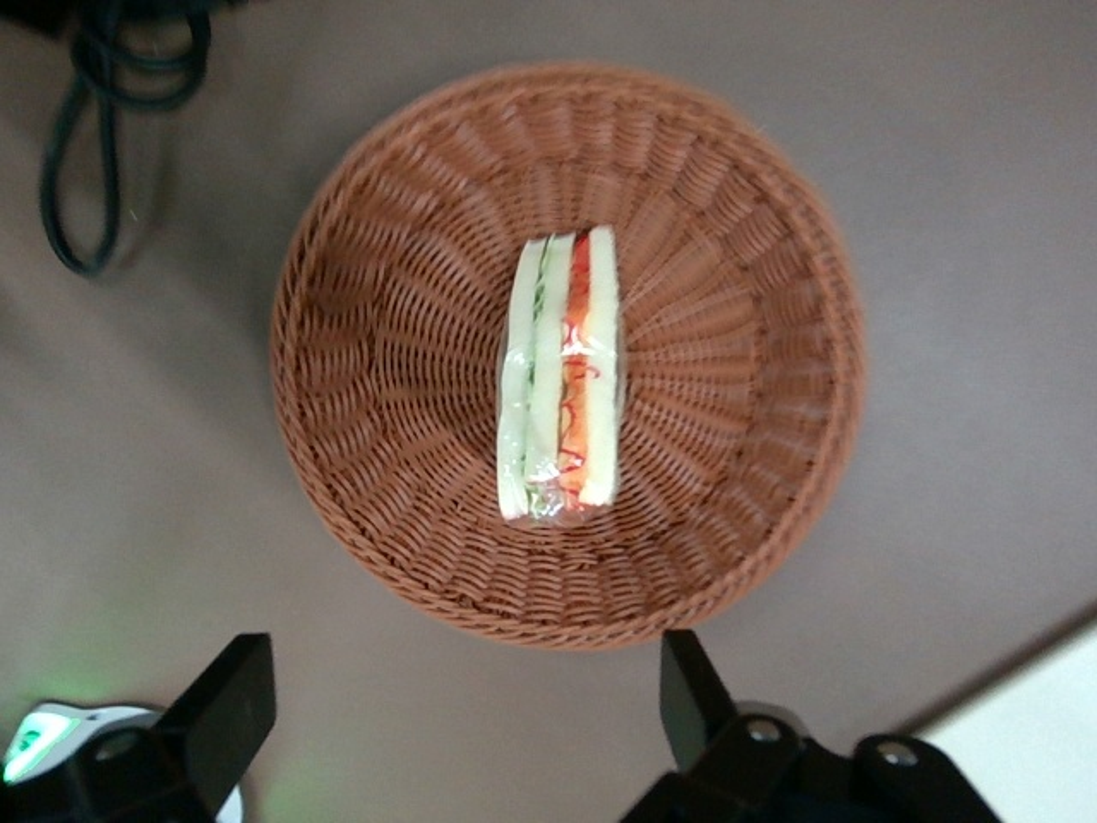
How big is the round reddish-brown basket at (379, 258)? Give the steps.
Actual span ≈ 28.9 cm
Edges: (273, 386), (859, 328)
Span in pixels = √((859 - 273)² + (386 - 328)²) = 589 px
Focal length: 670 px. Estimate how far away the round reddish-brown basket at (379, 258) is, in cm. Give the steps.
Depth = focal length · actual span / span in pixels = 670 · 28.9 / 589 = 32.9 cm
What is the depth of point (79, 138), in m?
0.37
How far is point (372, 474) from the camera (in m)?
0.38
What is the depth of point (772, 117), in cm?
33.9
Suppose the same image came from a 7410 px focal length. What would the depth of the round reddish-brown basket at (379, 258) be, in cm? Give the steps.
Depth = focal length · actual span / span in pixels = 7410 · 28.9 / 589 = 363.6 cm
